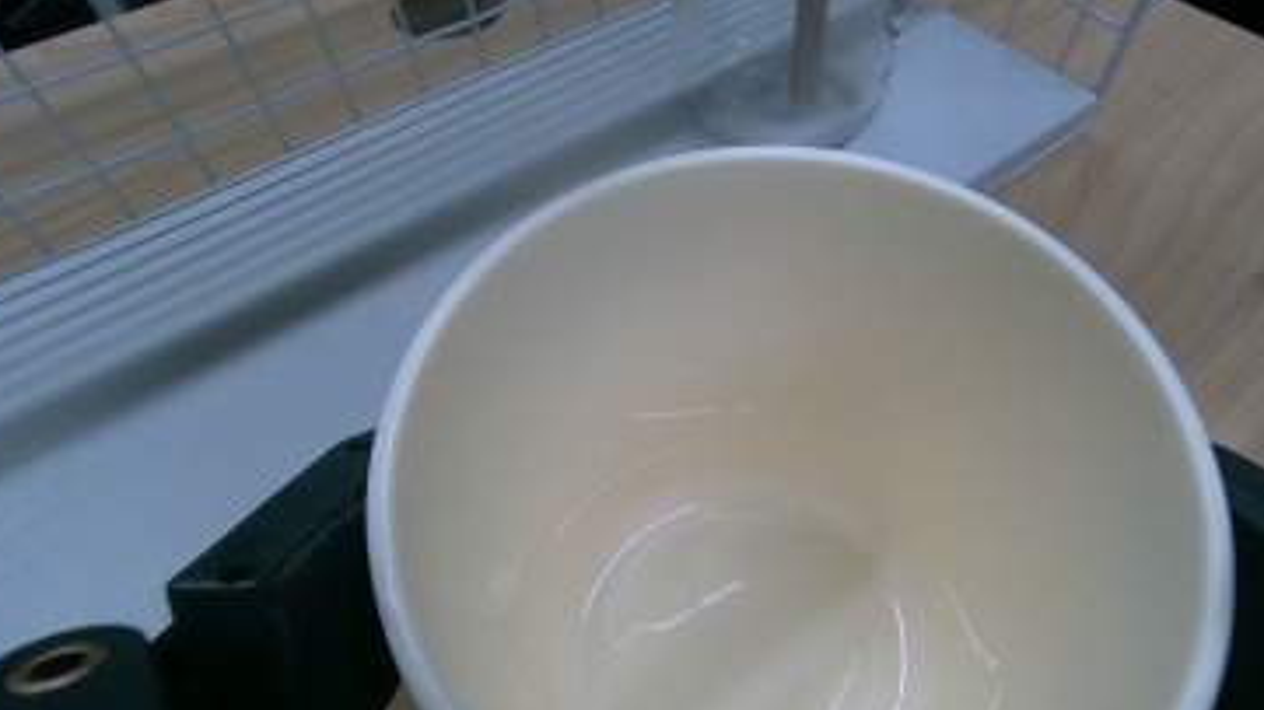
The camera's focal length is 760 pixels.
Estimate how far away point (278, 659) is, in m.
0.064
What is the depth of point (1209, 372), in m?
0.225
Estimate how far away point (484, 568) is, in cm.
9.0
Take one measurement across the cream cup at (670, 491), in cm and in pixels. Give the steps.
True span ≈ 8.1 cm
Edges: (369, 491), (1223, 491)
Apparent span = 1223 - 369 = 854 px
